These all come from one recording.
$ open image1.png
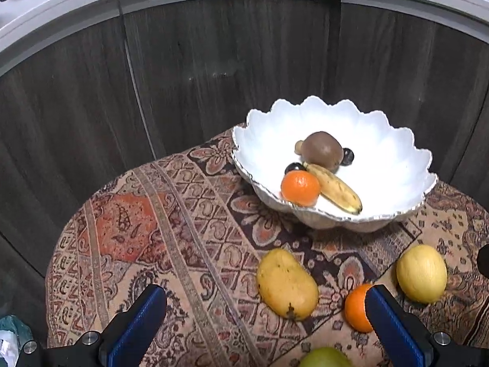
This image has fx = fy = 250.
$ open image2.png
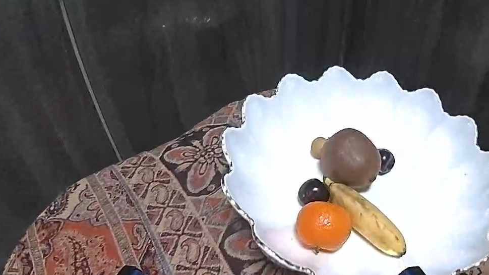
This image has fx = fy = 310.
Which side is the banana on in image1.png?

right

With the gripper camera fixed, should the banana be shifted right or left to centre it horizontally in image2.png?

left

